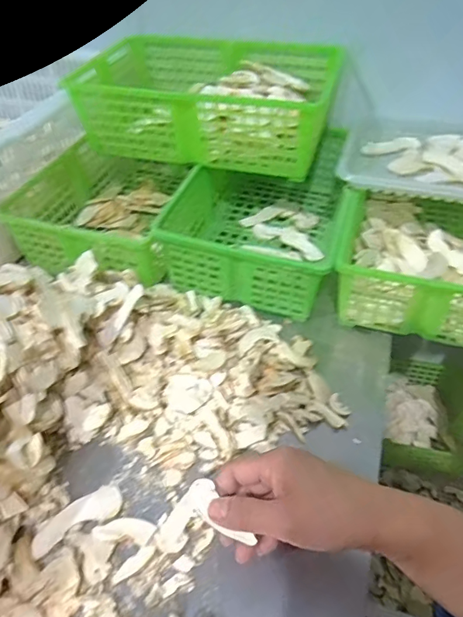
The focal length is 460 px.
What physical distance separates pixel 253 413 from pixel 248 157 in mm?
334

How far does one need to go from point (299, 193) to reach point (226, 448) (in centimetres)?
49.1

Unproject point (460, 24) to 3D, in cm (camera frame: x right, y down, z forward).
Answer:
(28.7, -35.6, 58.0)

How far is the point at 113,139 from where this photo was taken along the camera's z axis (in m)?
0.649

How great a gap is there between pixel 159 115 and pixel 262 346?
0.325 m

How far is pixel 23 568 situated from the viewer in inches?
15.06

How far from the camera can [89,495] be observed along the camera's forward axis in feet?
1.407

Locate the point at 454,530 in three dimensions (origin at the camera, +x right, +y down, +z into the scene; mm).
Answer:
(150, 150, 312)

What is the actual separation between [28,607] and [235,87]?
669 mm

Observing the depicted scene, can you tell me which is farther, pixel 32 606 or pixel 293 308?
pixel 293 308

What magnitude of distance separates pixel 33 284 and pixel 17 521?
0.743 ft

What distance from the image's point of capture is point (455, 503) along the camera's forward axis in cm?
108.0

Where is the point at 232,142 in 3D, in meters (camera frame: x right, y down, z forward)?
(0.002, -0.215, 0.601)

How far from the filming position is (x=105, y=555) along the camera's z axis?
1.284ft

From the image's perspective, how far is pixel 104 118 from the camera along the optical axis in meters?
0.629

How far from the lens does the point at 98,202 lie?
29.09 inches

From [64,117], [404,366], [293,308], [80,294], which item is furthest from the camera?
[404,366]

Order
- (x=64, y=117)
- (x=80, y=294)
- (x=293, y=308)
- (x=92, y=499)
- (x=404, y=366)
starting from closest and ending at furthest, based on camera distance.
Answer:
(x=92, y=499)
(x=80, y=294)
(x=293, y=308)
(x=64, y=117)
(x=404, y=366)

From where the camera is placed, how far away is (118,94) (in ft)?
1.967

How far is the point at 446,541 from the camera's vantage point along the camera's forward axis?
1.012 ft

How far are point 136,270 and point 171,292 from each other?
5.3 centimetres

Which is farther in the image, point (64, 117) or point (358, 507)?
point (64, 117)
